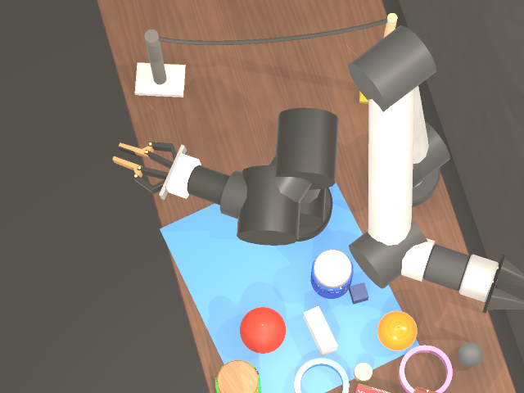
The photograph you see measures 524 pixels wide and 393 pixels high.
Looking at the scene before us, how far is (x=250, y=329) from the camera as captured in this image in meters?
2.64

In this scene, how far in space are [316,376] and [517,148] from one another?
0.74 metres

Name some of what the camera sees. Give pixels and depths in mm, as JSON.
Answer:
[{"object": "ball", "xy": [470, 354], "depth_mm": 2653}, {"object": "block", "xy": [359, 293], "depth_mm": 2697}]

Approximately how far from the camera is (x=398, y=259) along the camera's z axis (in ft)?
8.42

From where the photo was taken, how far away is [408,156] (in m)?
2.49

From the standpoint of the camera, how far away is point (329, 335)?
2.66 meters

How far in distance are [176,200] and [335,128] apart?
1.534 ft

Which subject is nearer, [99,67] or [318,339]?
[318,339]

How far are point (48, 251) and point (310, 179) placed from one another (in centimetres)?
145.6

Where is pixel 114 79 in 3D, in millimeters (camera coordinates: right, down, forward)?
(-373, -295, 3843)

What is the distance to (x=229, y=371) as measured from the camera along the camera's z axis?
8.395ft

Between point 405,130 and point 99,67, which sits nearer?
point 405,130

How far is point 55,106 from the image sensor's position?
3825 millimetres

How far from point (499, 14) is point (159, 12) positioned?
0.66 meters

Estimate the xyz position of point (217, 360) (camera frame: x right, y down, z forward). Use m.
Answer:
(-0.079, 0.291, 2.695)

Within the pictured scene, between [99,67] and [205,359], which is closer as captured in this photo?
[205,359]

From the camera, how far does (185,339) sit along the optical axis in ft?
12.01

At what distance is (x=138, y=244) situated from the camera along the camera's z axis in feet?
12.22
